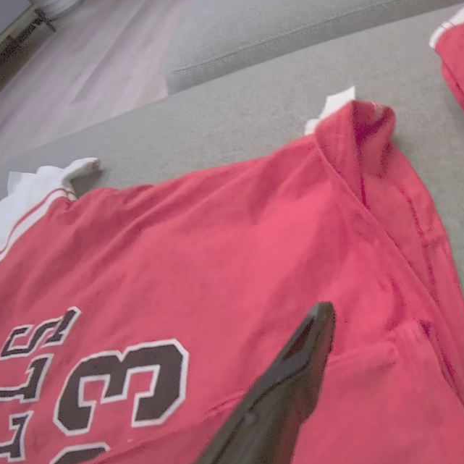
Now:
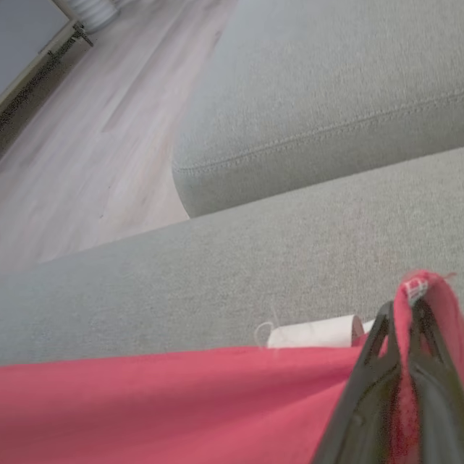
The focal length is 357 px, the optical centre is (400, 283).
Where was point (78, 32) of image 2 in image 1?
[39, 19]
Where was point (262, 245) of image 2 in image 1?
[254, 71]
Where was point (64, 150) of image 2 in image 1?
[31, 123]
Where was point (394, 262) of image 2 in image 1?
[350, 57]
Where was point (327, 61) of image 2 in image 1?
out of view
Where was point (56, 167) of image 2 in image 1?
[24, 138]
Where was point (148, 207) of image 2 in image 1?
hidden
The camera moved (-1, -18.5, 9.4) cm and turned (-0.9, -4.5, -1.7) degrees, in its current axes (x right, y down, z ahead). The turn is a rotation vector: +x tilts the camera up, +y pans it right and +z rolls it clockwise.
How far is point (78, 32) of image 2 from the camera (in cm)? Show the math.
In image 1: (39, 19)
Lens distortion: too large to triangulate
Depth by eye ≈ 211.4 cm
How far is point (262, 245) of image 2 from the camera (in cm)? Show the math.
In image 1: (254, 71)
Lens distortion: small
Corrected for the turn = (254, 71) rotated by (0.9, 4.5, 1.7) degrees = (291, 66)
Parallax in y = 66 - 245 = -179 px
Pixels from centre = 66 - 283 = -217 px
Depth = (focal length × move down - pixels from centre × move ahead) / parallax = (357 × (-18.5) - (-217) × 9.4) / (-179) = (-6604.5 - (-2039.8)) / (-179) = -4564.7 / (-179) = 25.5 cm
